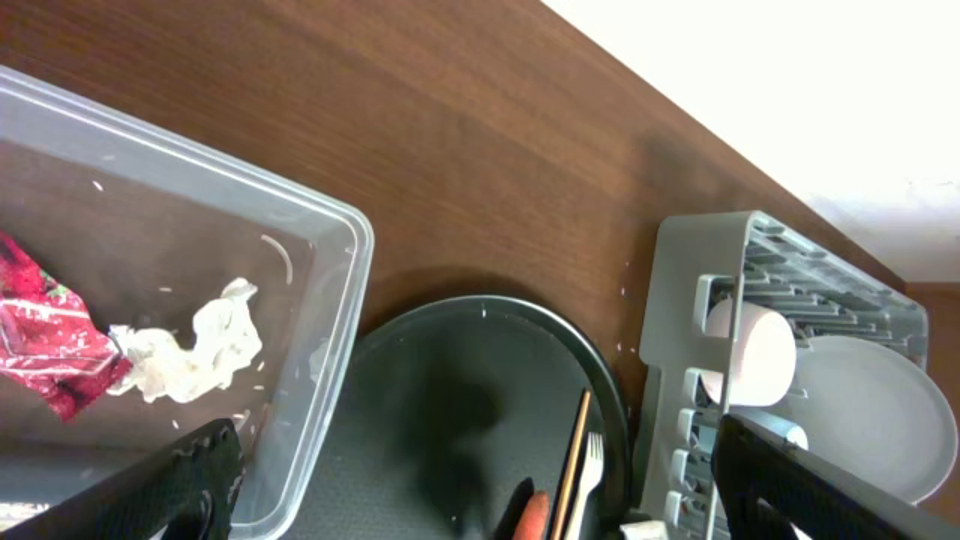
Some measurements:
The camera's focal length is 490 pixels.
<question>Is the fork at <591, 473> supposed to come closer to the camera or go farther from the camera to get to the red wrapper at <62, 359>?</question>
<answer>closer</answer>
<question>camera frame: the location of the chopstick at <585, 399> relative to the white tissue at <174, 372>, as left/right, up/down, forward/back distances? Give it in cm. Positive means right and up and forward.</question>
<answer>(28.9, -6.7, 19.4)</answer>
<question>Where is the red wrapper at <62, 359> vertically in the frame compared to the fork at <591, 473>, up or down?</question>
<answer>up</answer>
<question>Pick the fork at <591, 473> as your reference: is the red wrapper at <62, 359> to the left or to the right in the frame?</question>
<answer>left</answer>
